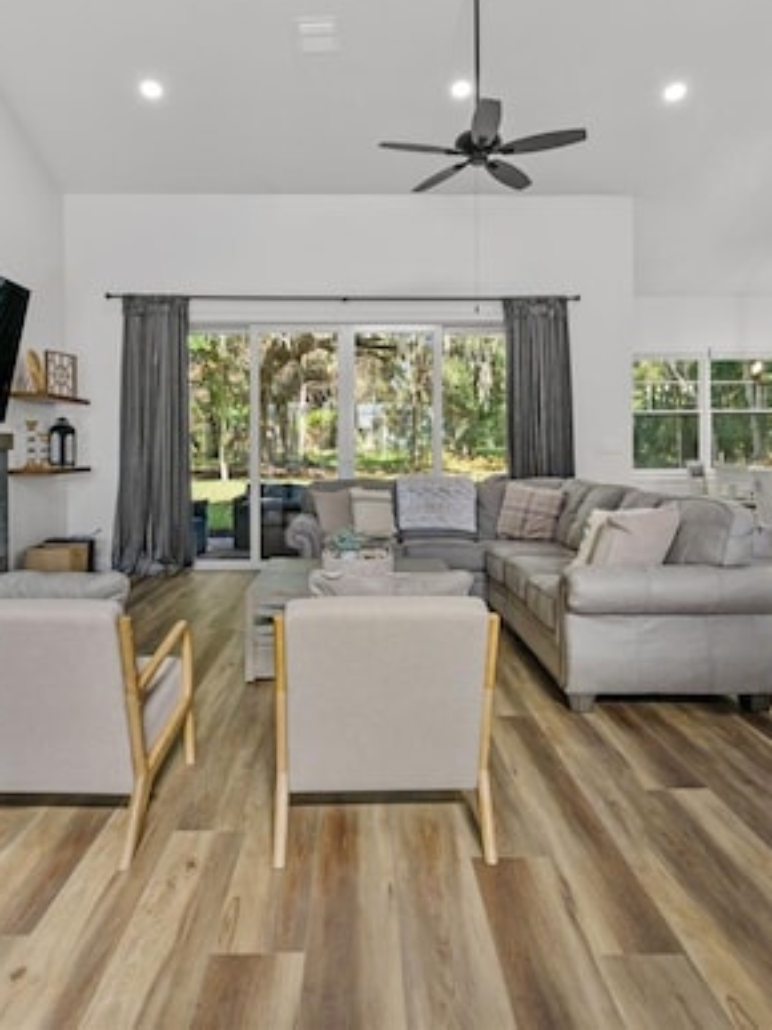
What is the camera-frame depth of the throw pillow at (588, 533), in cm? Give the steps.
Edges: (601, 509), (578, 565)
Real span across the line of sight ≈ 28.8 cm
Apparent span = √((601 - 578)² + (565 - 509)²) = 61 px
Focal length ≈ 720 px
Distance from the camera = focal length · real span / apparent span = 720 · 28.8 / 61 = 339.9 cm
